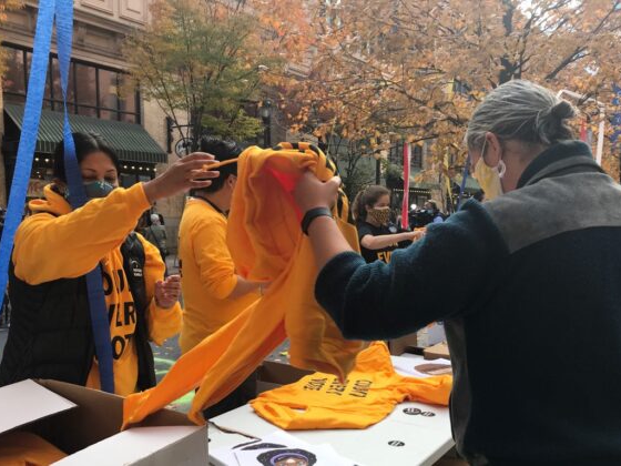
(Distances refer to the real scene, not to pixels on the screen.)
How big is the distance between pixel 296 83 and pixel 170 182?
747 centimetres

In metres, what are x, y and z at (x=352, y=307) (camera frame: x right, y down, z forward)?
(0.08, 0.15, 1.11)

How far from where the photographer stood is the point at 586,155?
1266mm

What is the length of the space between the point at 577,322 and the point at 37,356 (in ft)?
5.46

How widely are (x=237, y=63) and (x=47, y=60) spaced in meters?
13.6

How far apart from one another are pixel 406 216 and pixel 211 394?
7.33 m

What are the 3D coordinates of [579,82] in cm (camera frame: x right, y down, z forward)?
(335, -187, 689)

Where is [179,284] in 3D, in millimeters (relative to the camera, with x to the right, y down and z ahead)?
(-553, 217, 2254)

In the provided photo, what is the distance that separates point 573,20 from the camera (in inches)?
263

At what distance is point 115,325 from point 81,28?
16535 mm

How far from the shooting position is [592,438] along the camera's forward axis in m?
1.07

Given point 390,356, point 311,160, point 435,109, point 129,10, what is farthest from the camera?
point 129,10

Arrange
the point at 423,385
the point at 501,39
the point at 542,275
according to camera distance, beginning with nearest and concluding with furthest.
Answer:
the point at 542,275
the point at 423,385
the point at 501,39

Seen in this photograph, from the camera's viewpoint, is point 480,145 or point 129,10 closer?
point 480,145

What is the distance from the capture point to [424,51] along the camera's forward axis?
6944 mm

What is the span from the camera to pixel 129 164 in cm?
1704

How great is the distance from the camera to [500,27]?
6.33 meters

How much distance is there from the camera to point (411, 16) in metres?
6.83

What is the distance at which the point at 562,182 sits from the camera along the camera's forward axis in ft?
3.85

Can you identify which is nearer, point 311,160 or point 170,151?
point 311,160

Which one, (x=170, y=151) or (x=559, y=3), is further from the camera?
(x=170, y=151)

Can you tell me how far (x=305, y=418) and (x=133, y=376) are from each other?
0.70 m

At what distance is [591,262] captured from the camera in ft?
3.53
